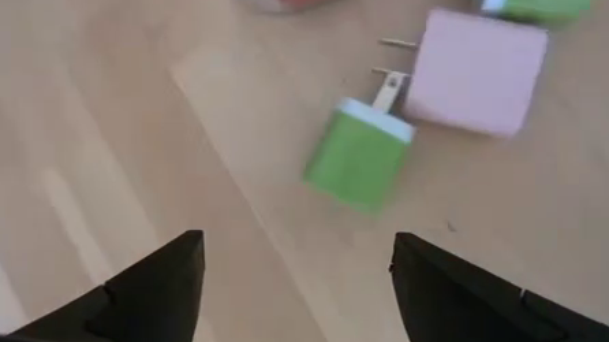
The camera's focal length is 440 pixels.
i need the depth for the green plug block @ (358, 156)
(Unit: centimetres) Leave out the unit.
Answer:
18
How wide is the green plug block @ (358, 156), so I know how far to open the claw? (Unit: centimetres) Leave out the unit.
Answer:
3
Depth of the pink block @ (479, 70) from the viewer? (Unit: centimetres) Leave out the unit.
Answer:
17
